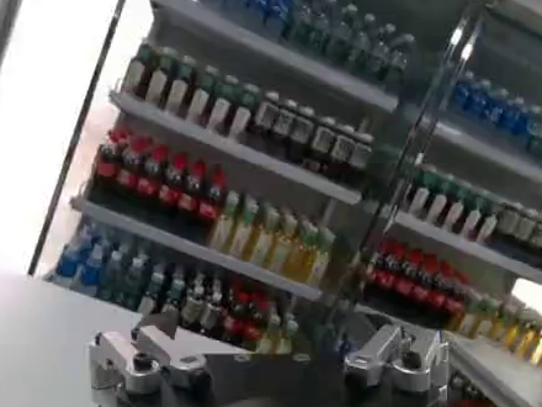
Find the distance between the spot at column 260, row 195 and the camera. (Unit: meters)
1.70 meters
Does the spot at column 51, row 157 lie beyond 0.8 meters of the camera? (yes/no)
yes
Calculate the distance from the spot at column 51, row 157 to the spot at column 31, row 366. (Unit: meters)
1.67 meters
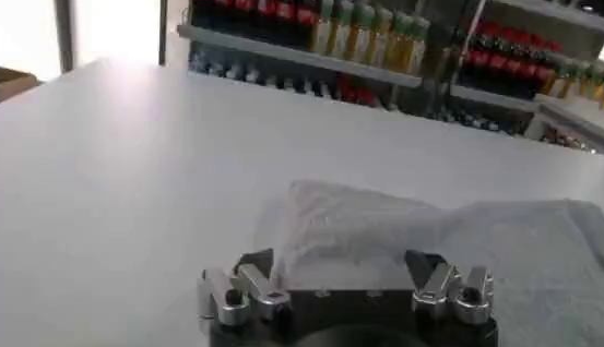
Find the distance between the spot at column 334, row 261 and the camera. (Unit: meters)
0.25 meters
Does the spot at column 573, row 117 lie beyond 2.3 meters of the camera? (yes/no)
no
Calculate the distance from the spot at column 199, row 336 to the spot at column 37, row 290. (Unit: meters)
0.09 meters
